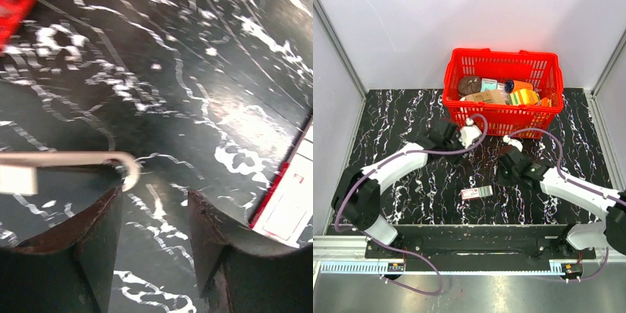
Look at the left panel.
From the lens, the surface at 24,165 is about 21 centimetres away.
The hooked metal bar located at 54,159 is at a depth of 23 centimetres.
The estimated depth of the surface at 171,163 from the camera is 24 centimetres.
